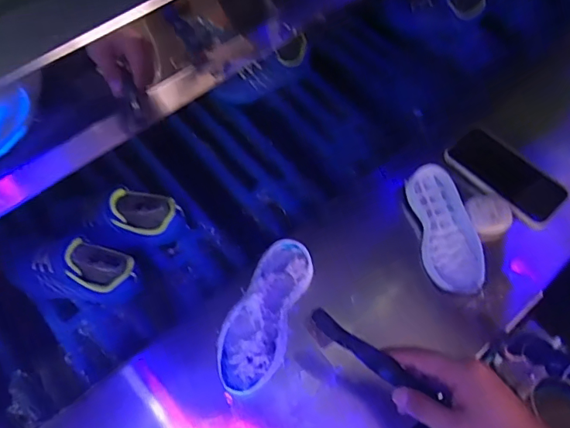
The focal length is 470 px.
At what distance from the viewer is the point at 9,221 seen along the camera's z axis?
0.624 metres

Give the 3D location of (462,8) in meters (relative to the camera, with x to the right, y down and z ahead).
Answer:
(0.301, -0.348, 0.788)

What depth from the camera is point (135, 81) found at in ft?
1.924

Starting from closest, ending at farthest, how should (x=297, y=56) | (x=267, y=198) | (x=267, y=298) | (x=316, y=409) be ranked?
(x=267, y=298) → (x=316, y=409) → (x=267, y=198) → (x=297, y=56)

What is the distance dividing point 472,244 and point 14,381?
55.1 centimetres

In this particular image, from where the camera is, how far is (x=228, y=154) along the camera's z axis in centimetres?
70.2

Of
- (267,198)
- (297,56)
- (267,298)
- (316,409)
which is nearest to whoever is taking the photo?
(267,298)

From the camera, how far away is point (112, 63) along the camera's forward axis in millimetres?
583

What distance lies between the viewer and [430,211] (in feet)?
1.903

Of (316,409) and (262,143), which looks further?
(262,143)

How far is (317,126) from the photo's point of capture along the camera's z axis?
722 millimetres

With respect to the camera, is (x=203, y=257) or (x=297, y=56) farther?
(x=297, y=56)

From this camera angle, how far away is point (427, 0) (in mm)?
783

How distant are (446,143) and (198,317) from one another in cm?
42.4

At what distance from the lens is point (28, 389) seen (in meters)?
0.532

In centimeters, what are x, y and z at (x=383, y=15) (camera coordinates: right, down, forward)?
(17.2, -34.6, 81.1)

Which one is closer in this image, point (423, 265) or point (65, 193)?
point (423, 265)

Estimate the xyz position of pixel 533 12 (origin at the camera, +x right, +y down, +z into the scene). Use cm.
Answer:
(48.5, -39.4, 90.9)

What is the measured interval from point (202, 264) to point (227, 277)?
38 millimetres

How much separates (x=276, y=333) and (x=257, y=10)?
2.248 ft

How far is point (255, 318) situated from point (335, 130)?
34.4 centimetres

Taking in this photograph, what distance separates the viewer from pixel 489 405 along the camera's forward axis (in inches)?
14.74

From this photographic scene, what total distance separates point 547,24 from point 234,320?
841mm
